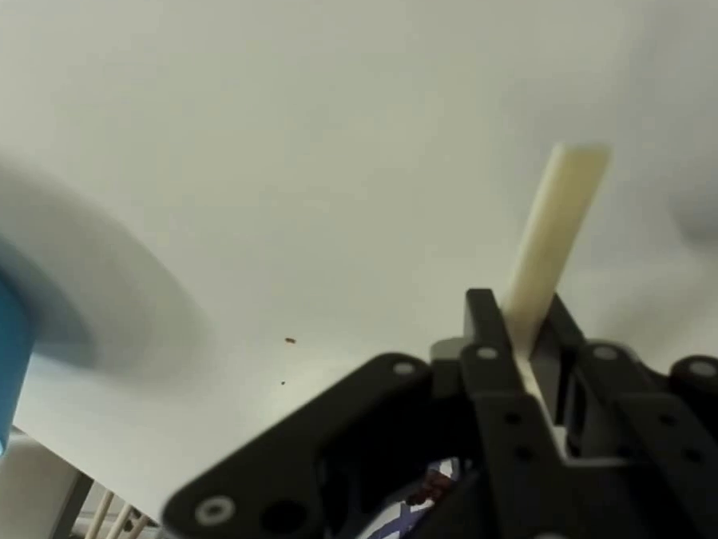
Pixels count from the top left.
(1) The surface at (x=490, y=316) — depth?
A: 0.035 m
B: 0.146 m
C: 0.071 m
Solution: B
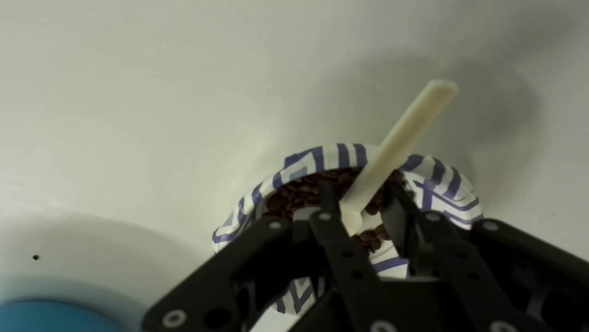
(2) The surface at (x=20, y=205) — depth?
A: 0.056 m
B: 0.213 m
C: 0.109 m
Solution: B
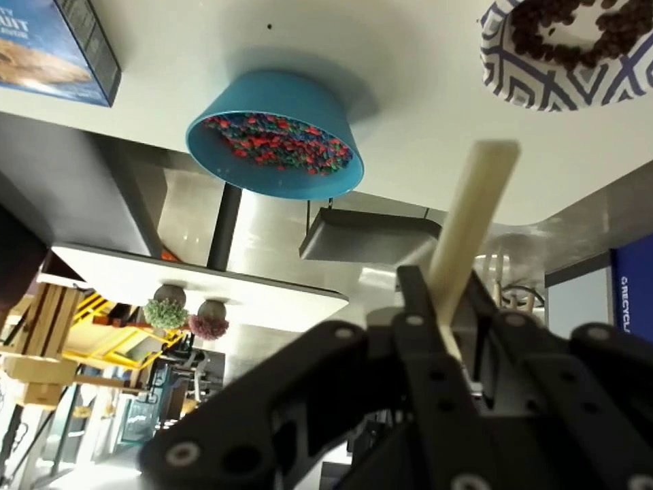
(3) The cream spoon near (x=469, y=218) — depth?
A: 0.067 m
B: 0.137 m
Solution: B
